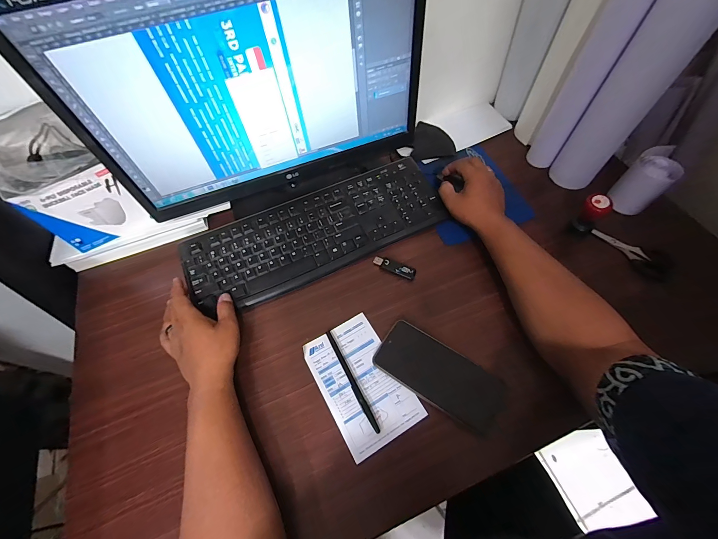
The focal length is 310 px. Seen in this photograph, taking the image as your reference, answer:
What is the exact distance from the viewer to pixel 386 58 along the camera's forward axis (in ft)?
1.353

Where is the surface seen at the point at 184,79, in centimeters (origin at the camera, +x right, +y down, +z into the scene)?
(-19.8, -21.5, 34.8)

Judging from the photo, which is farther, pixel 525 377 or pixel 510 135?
pixel 510 135

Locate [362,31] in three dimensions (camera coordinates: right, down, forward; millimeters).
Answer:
(4, -293, 377)

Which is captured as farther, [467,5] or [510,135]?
[510,135]

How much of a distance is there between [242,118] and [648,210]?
66.7 centimetres

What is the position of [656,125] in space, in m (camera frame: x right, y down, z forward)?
(0.602, -0.292, 0.619)

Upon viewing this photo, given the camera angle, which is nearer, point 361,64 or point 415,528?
point 361,64

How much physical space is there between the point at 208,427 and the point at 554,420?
1.328 feet

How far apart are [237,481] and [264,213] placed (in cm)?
38.0

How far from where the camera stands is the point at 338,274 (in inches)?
19.52

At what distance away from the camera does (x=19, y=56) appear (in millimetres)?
286

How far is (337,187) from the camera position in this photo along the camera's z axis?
0.550m

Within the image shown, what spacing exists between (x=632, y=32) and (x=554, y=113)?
14.6cm

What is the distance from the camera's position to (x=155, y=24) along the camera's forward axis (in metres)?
0.305

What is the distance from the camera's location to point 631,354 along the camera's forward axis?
334 mm

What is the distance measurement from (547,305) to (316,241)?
34.5 cm

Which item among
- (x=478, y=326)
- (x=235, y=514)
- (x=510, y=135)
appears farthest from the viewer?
(x=510, y=135)

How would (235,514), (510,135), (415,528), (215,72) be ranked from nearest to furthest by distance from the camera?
(235,514) → (215,72) → (510,135) → (415,528)

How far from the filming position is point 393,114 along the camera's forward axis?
48.7 cm

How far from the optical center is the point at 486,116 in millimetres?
665

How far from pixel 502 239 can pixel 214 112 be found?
0.425m

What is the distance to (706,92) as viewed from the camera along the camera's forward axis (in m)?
0.653
